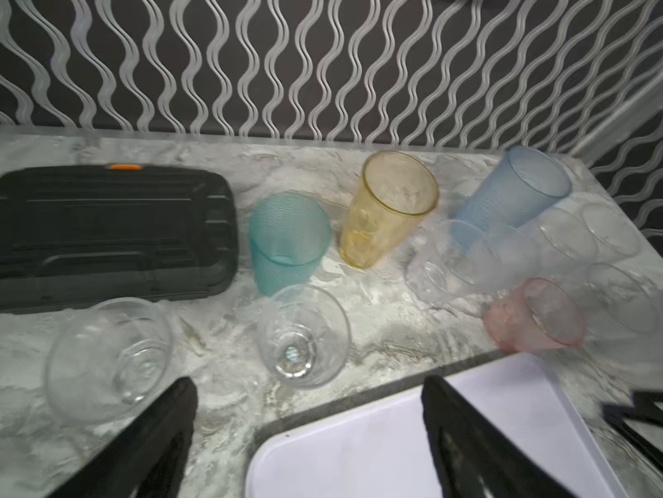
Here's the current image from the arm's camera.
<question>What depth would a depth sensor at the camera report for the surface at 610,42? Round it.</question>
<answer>It's about 0.50m away.</answer>
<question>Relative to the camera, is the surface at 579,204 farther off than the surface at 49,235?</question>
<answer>Yes.</answer>
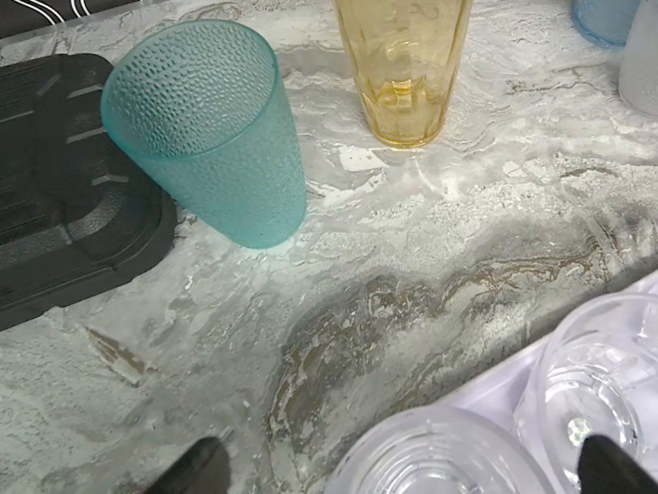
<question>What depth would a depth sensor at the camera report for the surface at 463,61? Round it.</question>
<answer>It's about 0.33m away.</answer>
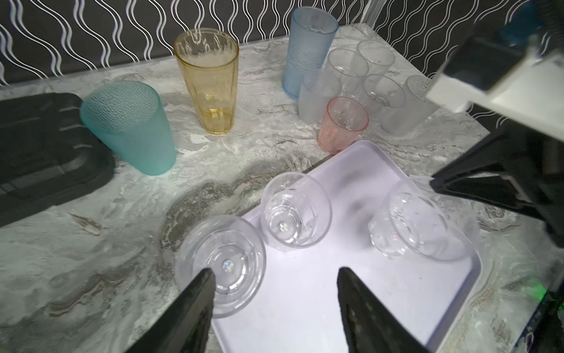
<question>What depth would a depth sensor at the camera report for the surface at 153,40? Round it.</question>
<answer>It's about 0.44m away.</answer>
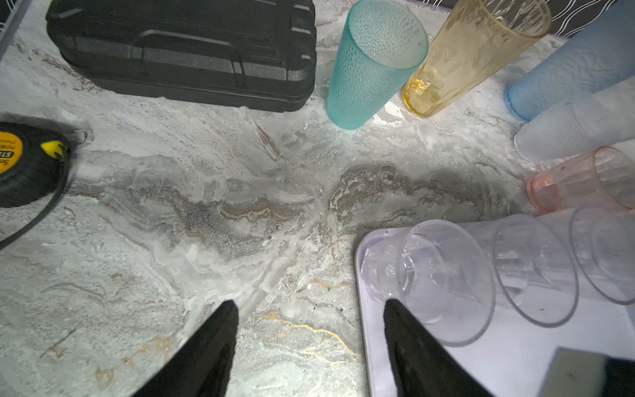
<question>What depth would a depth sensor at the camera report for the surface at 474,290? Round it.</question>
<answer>It's about 0.18m away.</answer>
